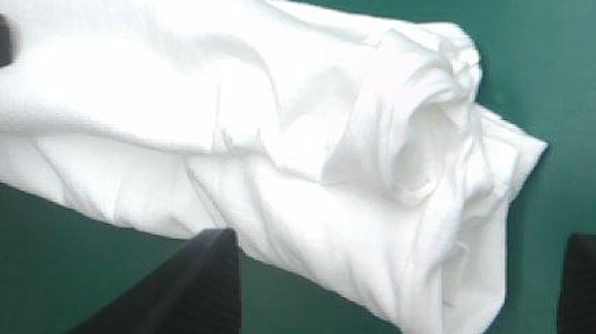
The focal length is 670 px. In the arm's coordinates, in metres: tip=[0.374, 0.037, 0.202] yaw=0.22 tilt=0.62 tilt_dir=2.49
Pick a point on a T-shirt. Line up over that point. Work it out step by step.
T-shirt: at (232, 108)
Going straight down, the gripper lands at: (543, 227)
Gap right in the image ≈ -0.098 m
Gap up in the image ≈ 0.039 m
Image right, in the arm's axes = (cos(yaw), sin(yaw)) = (cos(0.22), sin(0.22)) = (0.976, 0.218)
Image up, in the arm's axes = (-sin(yaw), cos(yaw)) = (-0.218, 0.976)
Move = gap right · image right + gap up · image up = -0.098 · (0.976, 0.218) + 0.039 · (-0.218, 0.976) = (-0.104, 0.017) m
Goal = tip + move = (0.374, 0.037) + (-0.104, 0.017) = (0.270, 0.054) m
Distance to move = √((-0.104)² + 0.017²) = 0.105 m
Lined up to begin with (within 0.02 m)? 0.105 ≥ 0.02, so no
